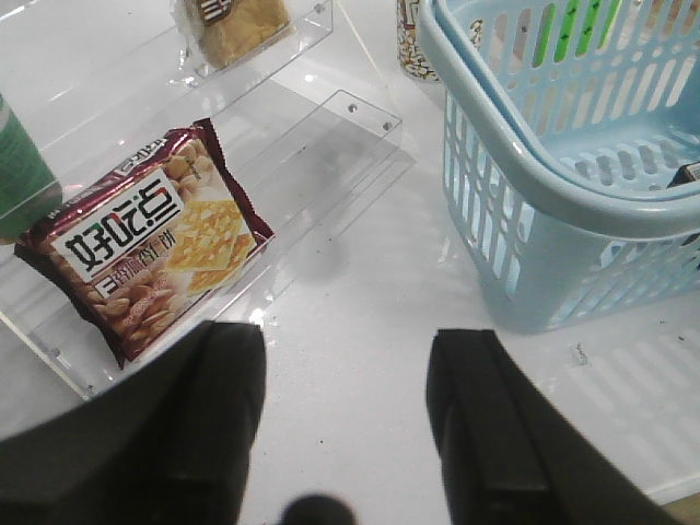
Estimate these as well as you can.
Estimate how far the spot at [398, 68] lies from the spot at [378, 71] in the physical scene.
=> 23mm.
In this picture, how far from the camera is the spot at [409, 377]?
=> 389mm.
What distance separates the spot at [141, 371] from the camera?
=> 92mm.
Estimate the distance from the camera to the spot at [229, 264].
=> 415mm.
Is the distance from the camera to the spot at [358, 260] smaller than the distance from the camera to the spot at [378, 71]? True or false?
=> True.
From this vantage point, how far off is the spot at [398, 68]?
=> 606mm.
So how far away from us is the spot at [133, 374] in this picture?
=> 90mm.
